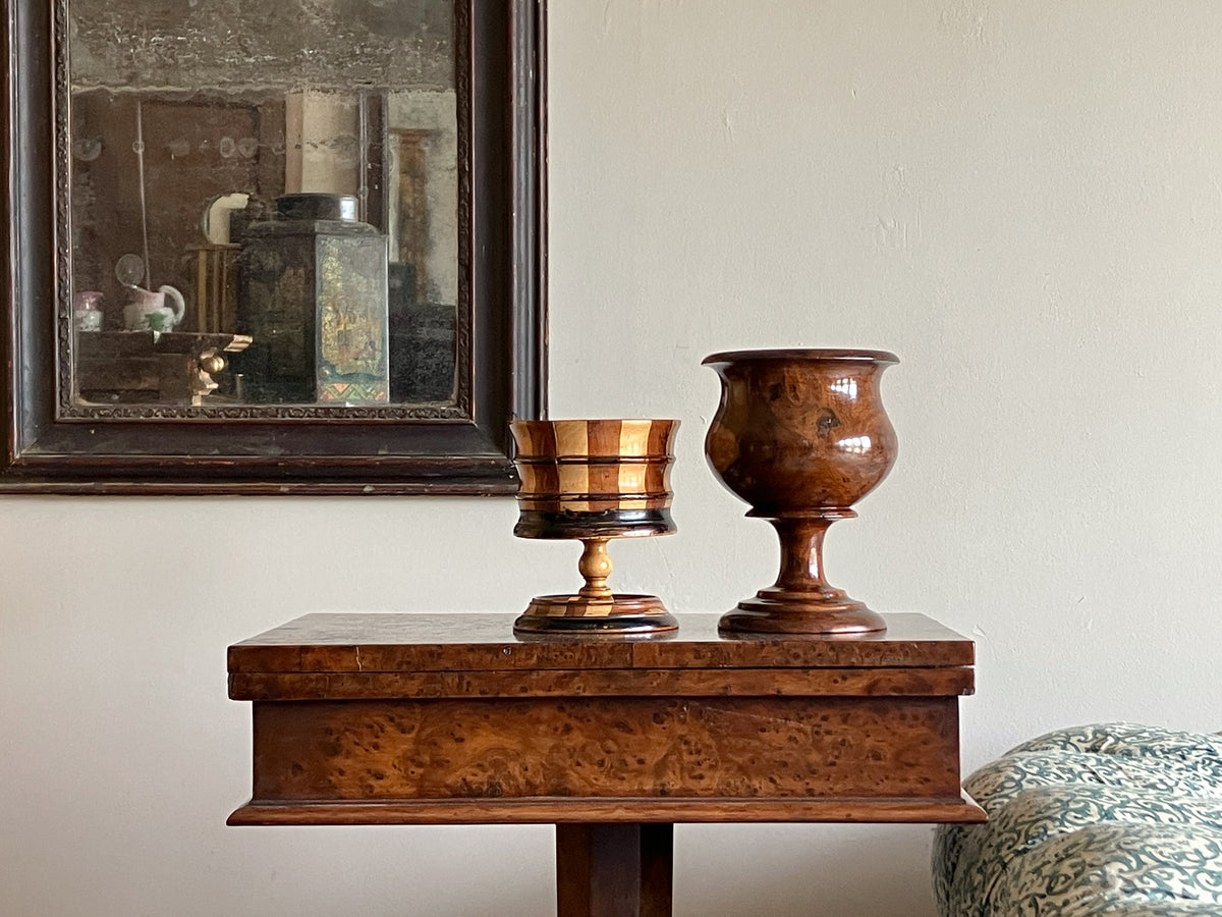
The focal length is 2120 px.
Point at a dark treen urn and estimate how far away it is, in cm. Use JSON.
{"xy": [801, 471], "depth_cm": 167.0}
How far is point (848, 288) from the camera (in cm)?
222.9
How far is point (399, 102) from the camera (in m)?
2.216
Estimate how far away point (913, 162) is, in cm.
223.0
